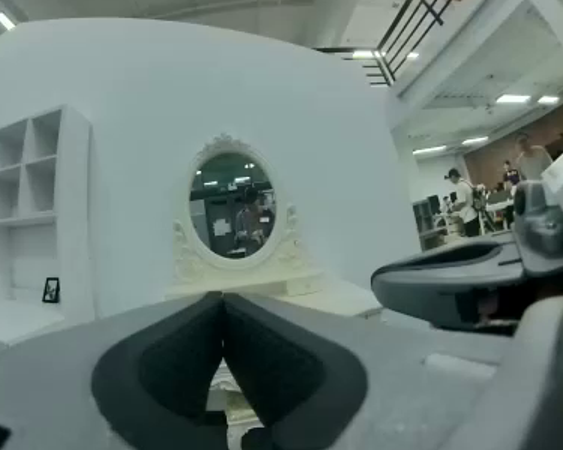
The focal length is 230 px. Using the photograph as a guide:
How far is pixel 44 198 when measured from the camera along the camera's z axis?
816 millimetres

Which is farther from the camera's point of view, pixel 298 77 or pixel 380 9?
pixel 380 9

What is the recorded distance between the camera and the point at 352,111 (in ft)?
4.46

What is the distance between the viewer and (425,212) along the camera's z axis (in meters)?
4.14

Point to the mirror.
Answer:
(230, 201)

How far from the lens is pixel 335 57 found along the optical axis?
4.552 ft

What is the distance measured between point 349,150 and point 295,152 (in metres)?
0.34

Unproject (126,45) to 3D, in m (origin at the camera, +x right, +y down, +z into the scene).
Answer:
(-1.054, -1.285, 1.054)

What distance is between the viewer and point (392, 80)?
11.866 ft

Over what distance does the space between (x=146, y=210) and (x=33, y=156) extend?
74.4 cm

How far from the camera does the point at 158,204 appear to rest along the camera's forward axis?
1.08 meters

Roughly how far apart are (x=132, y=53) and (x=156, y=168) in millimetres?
948

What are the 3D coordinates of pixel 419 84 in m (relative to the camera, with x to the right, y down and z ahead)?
(2.118, -1.901, 2.822)

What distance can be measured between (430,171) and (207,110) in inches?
193.65

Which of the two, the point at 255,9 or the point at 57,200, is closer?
the point at 57,200

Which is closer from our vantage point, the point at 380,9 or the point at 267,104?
the point at 267,104

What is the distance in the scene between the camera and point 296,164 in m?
1.24

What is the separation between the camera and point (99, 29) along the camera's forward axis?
3.282ft
